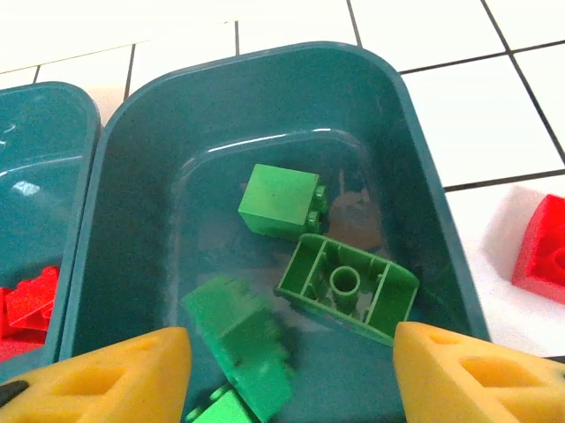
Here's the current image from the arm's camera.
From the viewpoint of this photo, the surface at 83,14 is 30cm away.
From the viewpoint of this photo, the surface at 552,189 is 20cm away.
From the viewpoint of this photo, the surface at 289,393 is 17cm away.
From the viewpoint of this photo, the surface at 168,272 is 21cm away.
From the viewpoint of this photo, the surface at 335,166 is 23cm away.
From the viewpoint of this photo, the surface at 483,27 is 26cm away.
